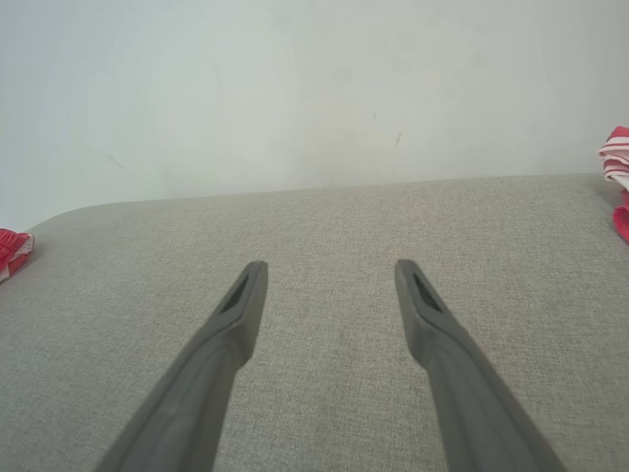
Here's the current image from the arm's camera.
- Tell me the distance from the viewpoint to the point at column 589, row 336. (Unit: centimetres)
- 14.3 cm
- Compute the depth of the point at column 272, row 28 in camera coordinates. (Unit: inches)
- 16.6 in
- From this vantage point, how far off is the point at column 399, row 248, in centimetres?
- 23.0 cm
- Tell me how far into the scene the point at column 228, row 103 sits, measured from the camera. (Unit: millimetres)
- 502 mm
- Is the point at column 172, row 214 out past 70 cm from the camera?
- no
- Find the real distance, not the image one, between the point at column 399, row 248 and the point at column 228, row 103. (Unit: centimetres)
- 39.5 cm
